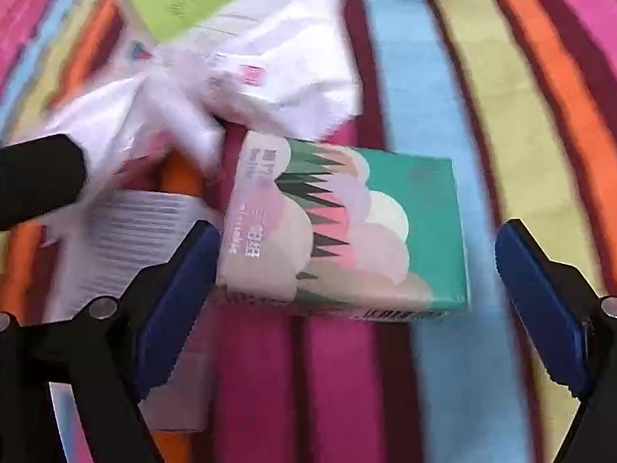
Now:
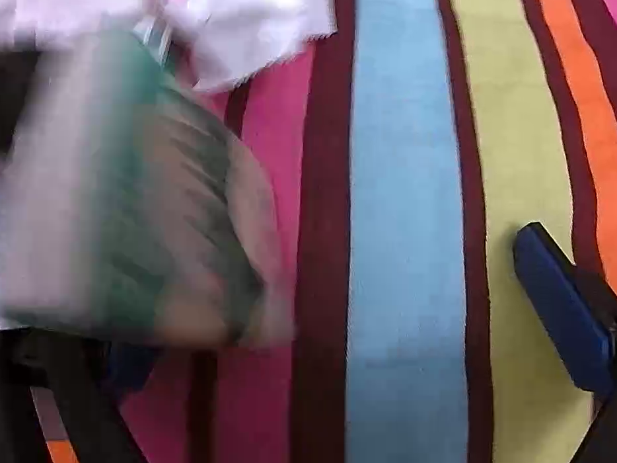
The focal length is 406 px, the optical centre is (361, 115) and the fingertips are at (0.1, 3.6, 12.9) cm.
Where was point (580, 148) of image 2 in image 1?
[571, 134]
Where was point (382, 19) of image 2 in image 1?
[398, 56]
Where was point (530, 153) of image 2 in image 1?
[531, 144]
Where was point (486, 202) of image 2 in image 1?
[502, 184]
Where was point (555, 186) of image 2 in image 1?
[554, 165]
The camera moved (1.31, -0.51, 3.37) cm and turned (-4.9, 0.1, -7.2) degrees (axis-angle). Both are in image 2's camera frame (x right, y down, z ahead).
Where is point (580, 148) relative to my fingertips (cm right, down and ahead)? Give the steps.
Match in image 1: (571, 134)
Lens distortion: too large to triangulate
Depth ≈ 11.9 cm
Right of the camera ≈ 7.2 cm
Down from the camera ≈ 1.1 cm
Offset = (right, down, depth) - fingertips = (7.2, 1.1, 11.9) - (0.1, 3.6, 12.9) = (7.1, -2.5, -1.0) cm
Between the fingers? no
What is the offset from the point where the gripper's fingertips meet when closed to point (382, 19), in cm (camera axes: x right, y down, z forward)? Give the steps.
Match in image 1: (398, 56)
Lens distortion: small
Corrected for the turn = (398, 56) rotated by (4.9, -0.1, 7.2) degrees = (407, 25)
Disparity in x = 407 - 382 = 25 px
Pixels from centre = 407 - 361 = 46 px
Depth = (focal length × move right - pixels from centre × move ahead) / disparity = (406 × 1.31 - 46 × 3.37) / 25 = (531.86 - 155.02) / 25 = 376.84 / 25 = 15.1 cm
Right of the camera = (x - centre x) × depth / focal length = (382 - 361) × 15.1 / 406 = 0.8 cm
Down from the camera = (y - centre y) × depth / focal length = (19 - 115) × 15.1 / 406 = -3.6 cm
Offset = (right, down, depth) - fingertips = (0.8, -3.6, 15.1) - (0.1, 3.6, 12.9) = (0.7, -7.2, 2.2) cm
Between the fingers? no
